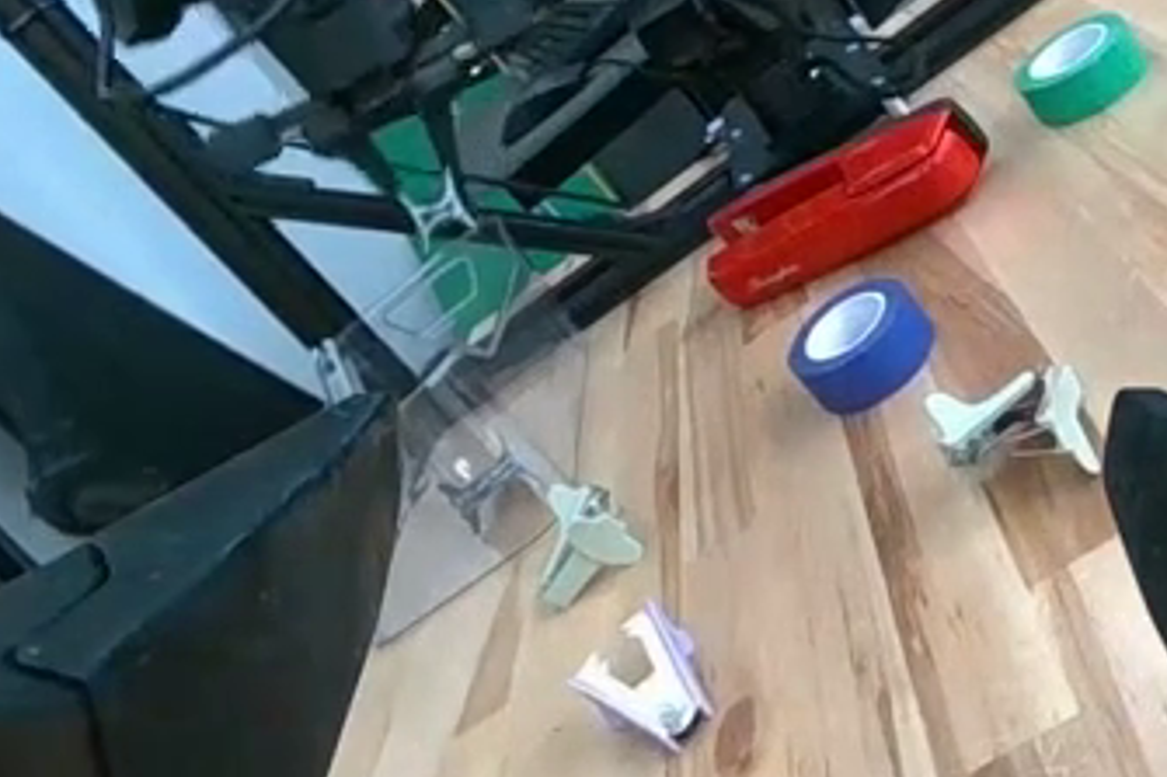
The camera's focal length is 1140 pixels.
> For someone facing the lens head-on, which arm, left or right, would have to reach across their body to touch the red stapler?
right
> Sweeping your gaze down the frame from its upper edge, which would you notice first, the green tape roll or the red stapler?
the green tape roll
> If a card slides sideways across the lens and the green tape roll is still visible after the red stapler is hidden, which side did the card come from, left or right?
left
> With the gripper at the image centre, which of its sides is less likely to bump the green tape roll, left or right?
left
